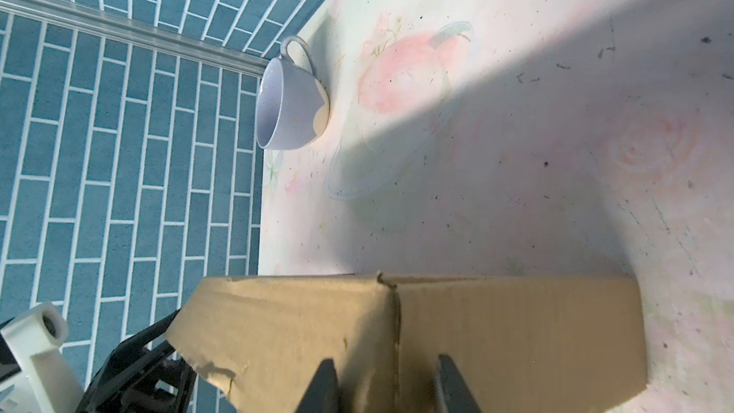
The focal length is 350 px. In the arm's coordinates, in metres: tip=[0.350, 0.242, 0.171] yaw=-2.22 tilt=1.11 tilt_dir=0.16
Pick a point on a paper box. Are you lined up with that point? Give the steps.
Paper box: pixel (543, 340)
Going straight down, the gripper lands at: (623, 317)
Offset right in the image ≈ 0.010 m, ignoring height (the point only appears left of the landing spot because of the viewpoint)
Offset up in the image ≈ 0.002 m
Image right, in the arm's axes = (cos(yaw), sin(yaw)) = (cos(-2.22), sin(-2.22)) = (-0.605, -0.797)
Image up, in the arm's axes = (-sin(yaw), cos(yaw)) = (0.797, -0.605)
Move = offset right × image right + offset up × image up = 0.010 × (-0.605, -0.797) + 0.002 × (0.797, -0.605) = (-0.004, -0.009) m
Goal = tip + move = (0.350, 0.242) + (-0.004, -0.009) = (0.346, 0.233) m
Distance to move = √((-0.004)² + (-0.009)²) = 0.010 m
Lined up (within 0.02 m)? 0.010 < 0.02, so yes
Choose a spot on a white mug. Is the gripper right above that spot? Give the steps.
White mug: pixel (292, 100)
Going straight down, the gripper lands at: (623, 317)
Offset right in the image ≈ -0.332 m
Offset up in the image ≈ 0.208 m
Image right, in the arm's axes = (cos(yaw), sin(yaw)) = (cos(-2.22), sin(-2.22)) = (-0.605, -0.797)
Image up, in the arm's axes = (-sin(yaw), cos(yaw)) = (0.797, -0.605)
Move = offset right × image right + offset up × image up = -0.332 × (-0.605, -0.797) + 0.208 × (0.797, -0.605) = (0.367, 0.139) m
Goal = tip + move = (0.350, 0.242) + (0.367, 0.139) = (0.717, 0.381) m
Distance to move = √(0.367² + 0.139²) = 0.392 m
Lined up (within 0.02 m)? 0.392 ≥ 0.02, so no
